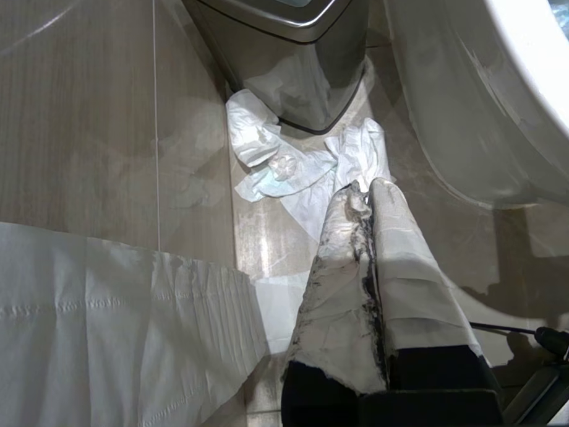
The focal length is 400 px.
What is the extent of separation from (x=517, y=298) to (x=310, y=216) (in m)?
0.39

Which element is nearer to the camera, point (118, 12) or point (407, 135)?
point (118, 12)

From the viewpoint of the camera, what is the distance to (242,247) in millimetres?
737

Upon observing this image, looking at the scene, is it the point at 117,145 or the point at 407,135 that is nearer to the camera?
the point at 117,145

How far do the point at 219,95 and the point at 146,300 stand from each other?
608 mm

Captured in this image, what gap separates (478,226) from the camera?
27.06 inches

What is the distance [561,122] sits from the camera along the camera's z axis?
0.868 ft

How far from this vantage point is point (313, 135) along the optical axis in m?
0.76

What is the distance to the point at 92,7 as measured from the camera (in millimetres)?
384

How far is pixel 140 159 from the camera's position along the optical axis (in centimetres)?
43.5

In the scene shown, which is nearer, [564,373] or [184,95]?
[564,373]

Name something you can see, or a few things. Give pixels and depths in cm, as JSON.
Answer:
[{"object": "white paper sheet", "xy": [56, 310], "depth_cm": 14.2}, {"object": "bowl", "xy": [550, 112], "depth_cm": 26.8}]

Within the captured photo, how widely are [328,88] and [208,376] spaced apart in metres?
0.46

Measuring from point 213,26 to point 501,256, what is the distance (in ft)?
1.93

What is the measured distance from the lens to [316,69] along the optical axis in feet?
1.75

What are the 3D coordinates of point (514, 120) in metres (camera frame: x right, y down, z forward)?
(0.199, -0.081, 0.328)

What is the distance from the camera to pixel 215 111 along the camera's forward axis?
0.72m

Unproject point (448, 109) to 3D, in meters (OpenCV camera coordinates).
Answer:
(0.247, -0.158, 0.582)
